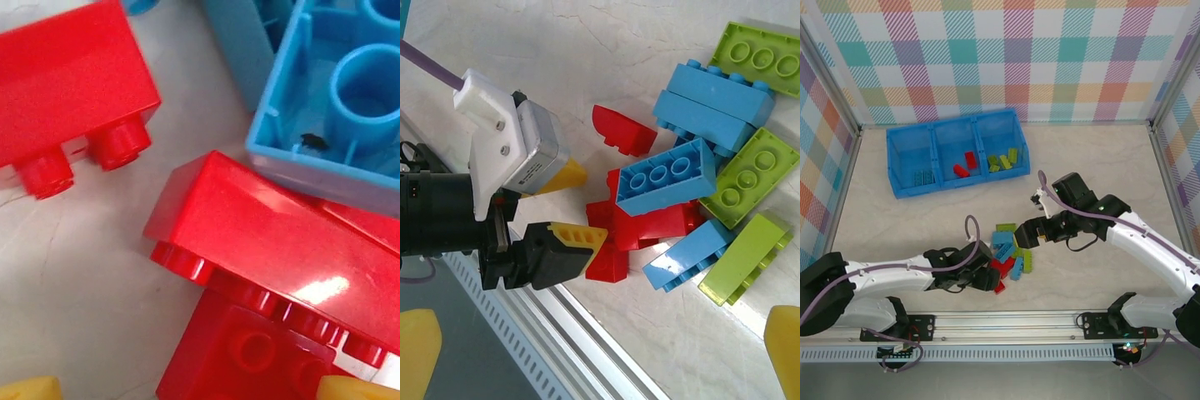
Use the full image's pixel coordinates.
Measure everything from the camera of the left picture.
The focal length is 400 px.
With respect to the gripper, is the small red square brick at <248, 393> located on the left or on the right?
right
